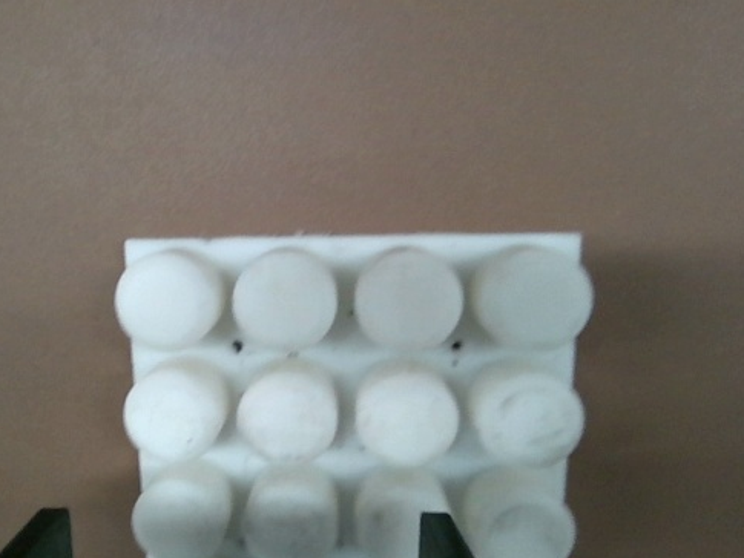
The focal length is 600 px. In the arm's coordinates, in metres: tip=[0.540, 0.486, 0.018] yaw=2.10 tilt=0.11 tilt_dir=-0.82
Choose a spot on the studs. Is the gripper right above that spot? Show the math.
Studs: at (405, 416)
Going straight down, the gripper lands at: (250, 524)
Offset right in the image ≈ 0.042 m
Offset up in the image ≈ 0.034 m
Image right, in the arm's axes = (cos(yaw), sin(yaw)) = (cos(2.10), sin(2.10)) = (-0.505, 0.863)
Image up, in the arm's axes = (-sin(yaw), cos(yaw)) = (-0.863, -0.505)
Move = offset right × image right + offset up × image up = 0.042 × (-0.505, 0.863) + 0.034 × (-0.863, -0.505) = (-0.051, 0.019) m
New position = tip + move = (0.540, 0.486) + (-0.051, 0.019) = (0.489, 0.505) m
Length of the move = √((-0.051)² + 0.019²) = 0.054 m
Lined up (within 0.02 m)? 0.054 ≥ 0.02, so no
